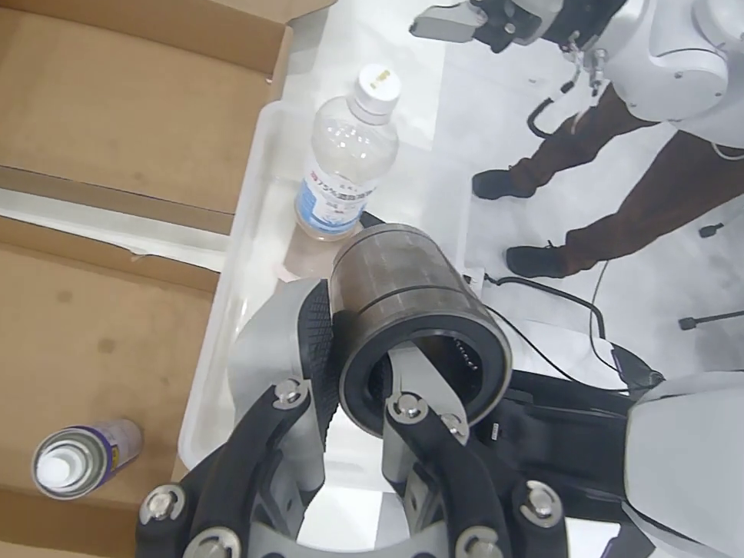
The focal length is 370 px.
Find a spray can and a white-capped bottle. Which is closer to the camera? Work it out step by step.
Spray can: at (77, 459), depth ~ 21.4 cm
White-capped bottle: at (353, 137), depth ~ 25.9 cm
Depths: 21.4 < 25.9
Answer: spray can
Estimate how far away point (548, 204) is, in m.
1.429
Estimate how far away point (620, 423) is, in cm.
80.6
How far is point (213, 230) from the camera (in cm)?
35.6
